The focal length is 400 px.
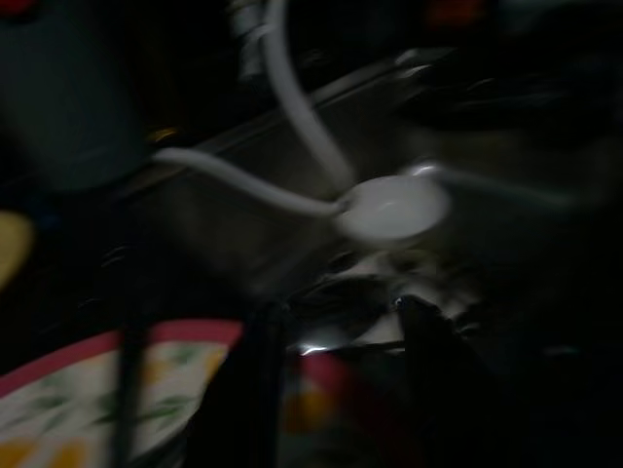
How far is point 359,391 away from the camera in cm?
11.9

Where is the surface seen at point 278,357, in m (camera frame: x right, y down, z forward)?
(-0.008, 0.027, 0.087)

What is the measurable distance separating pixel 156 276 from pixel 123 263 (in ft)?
0.113

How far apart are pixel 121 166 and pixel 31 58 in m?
0.100

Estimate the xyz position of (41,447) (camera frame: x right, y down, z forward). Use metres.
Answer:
(-0.103, 0.079, 0.146)

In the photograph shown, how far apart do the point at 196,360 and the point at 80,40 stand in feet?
0.932

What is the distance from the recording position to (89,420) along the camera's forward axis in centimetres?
15.0

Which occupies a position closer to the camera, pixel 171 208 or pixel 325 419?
pixel 325 419

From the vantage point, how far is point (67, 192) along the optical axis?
0.347 metres

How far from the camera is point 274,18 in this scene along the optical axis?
0.369 metres

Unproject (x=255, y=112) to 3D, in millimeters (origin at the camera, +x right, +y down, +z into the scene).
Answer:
(-72, -142, 464)

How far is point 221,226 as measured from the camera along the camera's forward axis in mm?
433

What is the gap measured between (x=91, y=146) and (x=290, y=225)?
243 mm

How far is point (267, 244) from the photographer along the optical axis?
489 mm

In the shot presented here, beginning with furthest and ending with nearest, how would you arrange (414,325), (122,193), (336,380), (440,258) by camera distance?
(440,258) → (122,193) → (336,380) → (414,325)

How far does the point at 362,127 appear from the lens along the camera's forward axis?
0.568 metres

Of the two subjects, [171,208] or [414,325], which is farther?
[171,208]

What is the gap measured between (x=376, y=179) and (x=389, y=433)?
497 mm

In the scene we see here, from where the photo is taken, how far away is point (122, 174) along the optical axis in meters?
0.355

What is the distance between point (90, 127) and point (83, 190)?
0.185 feet

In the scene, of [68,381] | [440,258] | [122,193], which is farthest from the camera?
[440,258]

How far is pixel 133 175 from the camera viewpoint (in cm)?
37.7

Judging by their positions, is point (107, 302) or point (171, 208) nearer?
point (107, 302)
